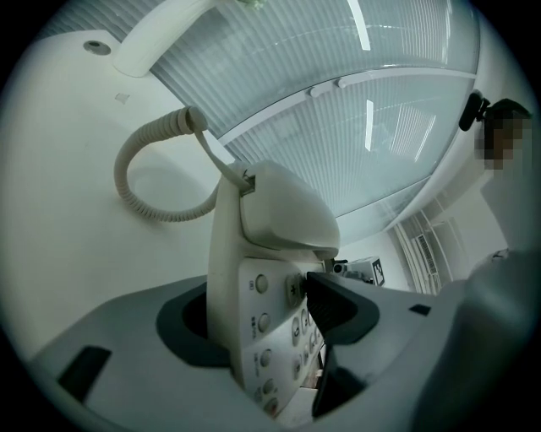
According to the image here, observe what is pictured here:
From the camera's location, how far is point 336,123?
385 millimetres

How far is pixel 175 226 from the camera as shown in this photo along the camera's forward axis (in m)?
0.17

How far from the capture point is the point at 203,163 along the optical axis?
258 mm

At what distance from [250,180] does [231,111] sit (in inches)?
15.61

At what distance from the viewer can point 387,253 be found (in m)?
2.25

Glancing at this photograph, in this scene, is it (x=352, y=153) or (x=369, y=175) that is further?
(x=369, y=175)

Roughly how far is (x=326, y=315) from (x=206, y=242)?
8.34 inches

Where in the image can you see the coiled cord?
(124, 187)

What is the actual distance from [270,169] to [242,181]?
16mm

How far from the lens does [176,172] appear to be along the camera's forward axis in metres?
0.19

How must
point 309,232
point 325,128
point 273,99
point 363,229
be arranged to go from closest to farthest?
1. point 309,232
2. point 273,99
3. point 325,128
4. point 363,229

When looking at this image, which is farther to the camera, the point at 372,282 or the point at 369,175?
the point at 369,175

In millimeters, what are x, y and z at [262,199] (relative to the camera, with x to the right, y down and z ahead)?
(-4, -7, 55)

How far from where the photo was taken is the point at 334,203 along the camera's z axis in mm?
894

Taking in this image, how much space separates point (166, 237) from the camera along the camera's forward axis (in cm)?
14.8

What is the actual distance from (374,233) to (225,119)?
318.5 cm

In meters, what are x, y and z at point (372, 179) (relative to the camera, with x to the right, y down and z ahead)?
(0.677, -0.240, 0.703)

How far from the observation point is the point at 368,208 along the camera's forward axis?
107.7 centimetres

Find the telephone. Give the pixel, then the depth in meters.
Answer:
(258,279), 0.059 meters
